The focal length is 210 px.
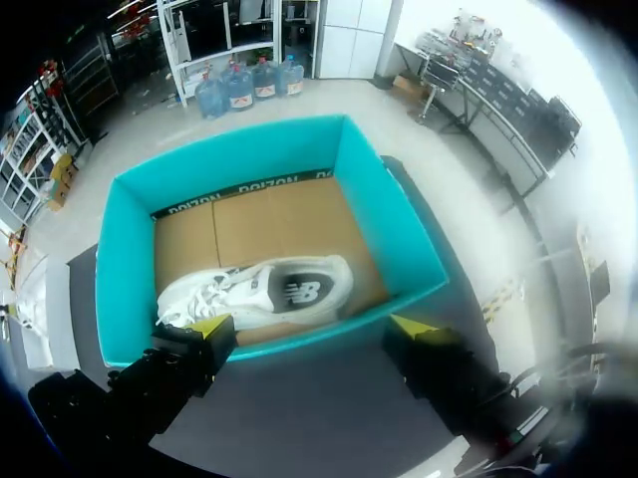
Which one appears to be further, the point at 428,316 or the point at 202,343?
the point at 428,316

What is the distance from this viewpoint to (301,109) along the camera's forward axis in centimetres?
177.3

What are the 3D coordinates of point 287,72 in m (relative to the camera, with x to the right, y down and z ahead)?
(-0.245, -1.665, 1.568)

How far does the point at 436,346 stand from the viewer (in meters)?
0.061

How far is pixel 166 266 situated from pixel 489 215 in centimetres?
224.4

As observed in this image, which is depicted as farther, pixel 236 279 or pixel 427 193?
pixel 427 193

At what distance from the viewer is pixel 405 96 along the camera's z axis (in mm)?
2016

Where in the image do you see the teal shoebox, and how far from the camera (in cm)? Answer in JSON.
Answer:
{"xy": [394, 229], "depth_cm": 27.1}

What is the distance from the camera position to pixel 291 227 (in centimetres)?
36.9

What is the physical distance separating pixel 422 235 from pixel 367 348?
0.197 metres

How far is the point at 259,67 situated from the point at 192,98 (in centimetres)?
98.9

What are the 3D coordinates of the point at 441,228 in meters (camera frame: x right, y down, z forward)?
(0.281, -0.028, 0.398)

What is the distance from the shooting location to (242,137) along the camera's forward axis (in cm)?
27.5

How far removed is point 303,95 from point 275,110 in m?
0.436

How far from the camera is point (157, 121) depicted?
1.696 meters

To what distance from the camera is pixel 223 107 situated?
164.2cm

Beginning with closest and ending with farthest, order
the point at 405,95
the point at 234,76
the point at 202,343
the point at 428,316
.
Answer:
the point at 202,343 → the point at 428,316 → the point at 234,76 → the point at 405,95

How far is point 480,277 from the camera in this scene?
1194mm
